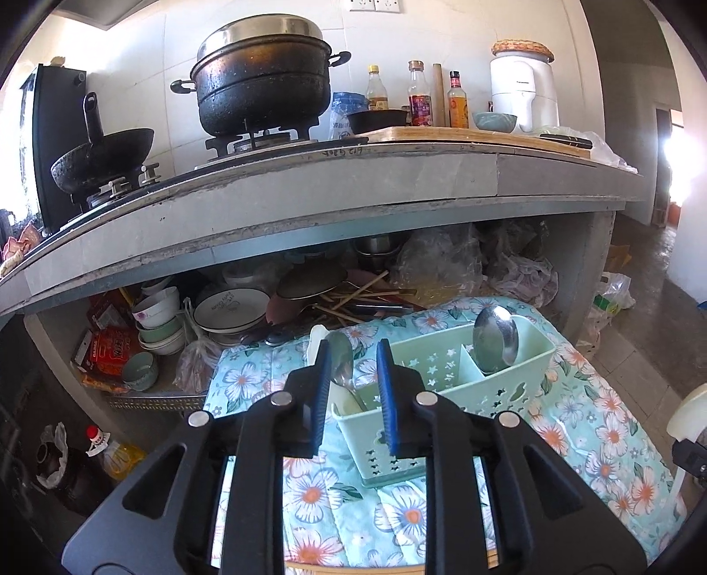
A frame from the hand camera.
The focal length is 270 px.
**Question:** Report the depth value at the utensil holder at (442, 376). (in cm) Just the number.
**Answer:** 23.8

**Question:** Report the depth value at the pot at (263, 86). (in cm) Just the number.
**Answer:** 33.2

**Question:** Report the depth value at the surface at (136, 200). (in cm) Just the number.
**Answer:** 22.4

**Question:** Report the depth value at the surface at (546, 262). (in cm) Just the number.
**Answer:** 60.6

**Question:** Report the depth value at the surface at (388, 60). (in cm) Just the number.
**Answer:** 63.3

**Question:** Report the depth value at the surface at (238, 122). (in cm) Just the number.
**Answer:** 36.6

